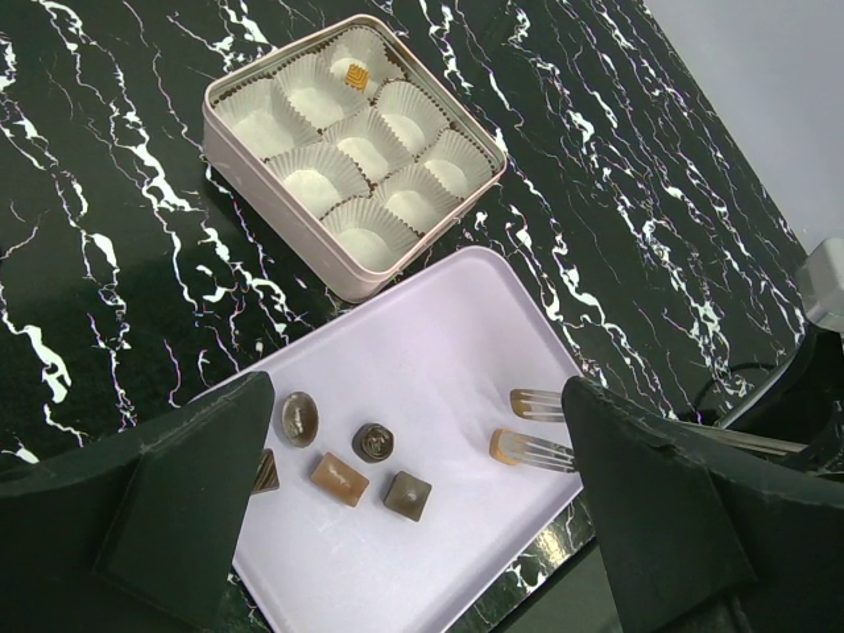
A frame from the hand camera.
Is the gripper going to be short of the tray near (426,361) even after moving 37 cm in the direction it points?
No
Please report the left/right offset of the tray near (426,361) from the gripper.
It comes to 0.3 cm right.
